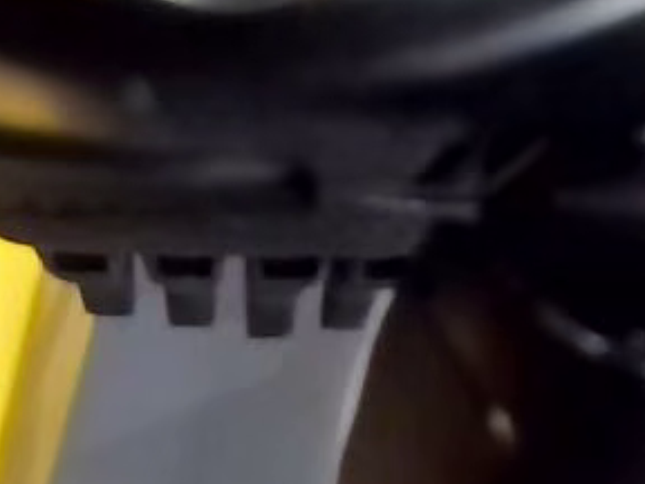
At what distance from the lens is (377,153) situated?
0.055 m

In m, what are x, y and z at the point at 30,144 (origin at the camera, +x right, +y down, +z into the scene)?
(-0.022, -0.007, 0.051)

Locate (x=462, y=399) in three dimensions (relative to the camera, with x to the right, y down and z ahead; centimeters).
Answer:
(1.1, 1.3, 5.4)

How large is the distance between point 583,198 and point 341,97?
21mm

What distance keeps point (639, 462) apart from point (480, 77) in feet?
0.092

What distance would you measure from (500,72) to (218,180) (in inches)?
0.85

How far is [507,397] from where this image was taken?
1.99 inches

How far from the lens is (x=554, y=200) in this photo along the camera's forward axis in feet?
0.189

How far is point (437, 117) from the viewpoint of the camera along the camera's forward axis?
0.172 ft

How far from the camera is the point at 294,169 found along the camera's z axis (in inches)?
2.20

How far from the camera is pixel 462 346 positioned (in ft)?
0.180

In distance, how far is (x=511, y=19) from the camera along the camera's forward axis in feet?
0.160

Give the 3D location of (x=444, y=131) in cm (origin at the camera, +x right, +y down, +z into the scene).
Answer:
(0.9, -0.8, 5.4)

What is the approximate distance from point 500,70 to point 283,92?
0.048 ft

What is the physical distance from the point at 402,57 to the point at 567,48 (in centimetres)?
1.1

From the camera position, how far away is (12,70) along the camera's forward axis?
0.047m

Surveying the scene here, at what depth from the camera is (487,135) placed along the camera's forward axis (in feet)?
0.181
